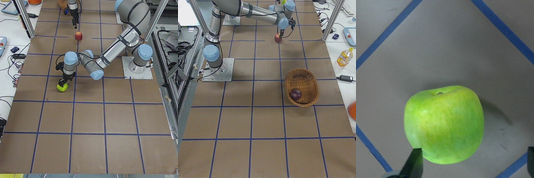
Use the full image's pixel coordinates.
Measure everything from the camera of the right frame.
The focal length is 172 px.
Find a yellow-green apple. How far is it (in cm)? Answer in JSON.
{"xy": [444, 124], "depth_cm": 14.5}
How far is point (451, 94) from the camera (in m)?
0.16
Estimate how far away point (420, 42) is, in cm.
22.1
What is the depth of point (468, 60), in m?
0.21
